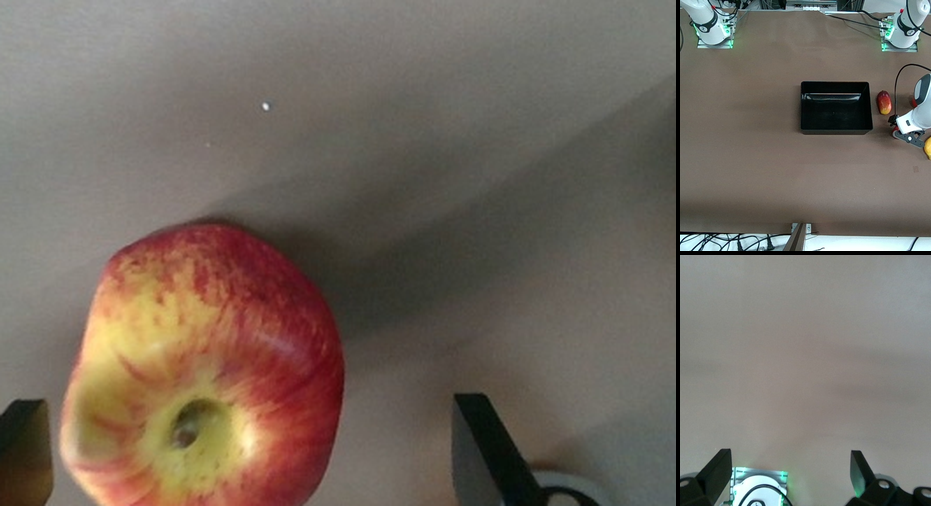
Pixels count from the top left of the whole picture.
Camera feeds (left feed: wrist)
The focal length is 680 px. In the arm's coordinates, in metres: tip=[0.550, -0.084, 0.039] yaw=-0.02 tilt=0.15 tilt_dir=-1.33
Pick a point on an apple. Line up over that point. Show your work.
Apple: at (202, 384)
Going straight down, the gripper lands at: (255, 411)
Error right in the picture ≈ -0.010 m
Error up in the picture ≈ 0.016 m
Picture right, in the arm's axes = (cos(yaw), sin(yaw)) = (cos(-0.02), sin(-0.02)) = (1.000, -0.020)
Picture up, in the arm's axes = (-sin(yaw), cos(yaw)) = (0.020, 1.000)
Move = error right · picture right + error up · picture up = -0.010 · (1.000, -0.020) + 0.016 · (0.020, 1.000) = (-0.010, 0.016) m
New position = tip + move = (0.550, -0.084) + (-0.010, 0.016) = (0.540, -0.068) m
Distance to move = √((-0.010)² + 0.016²) = 0.019 m
Lined up already (within 0.02 m)? 0.019 < 0.02, so yes
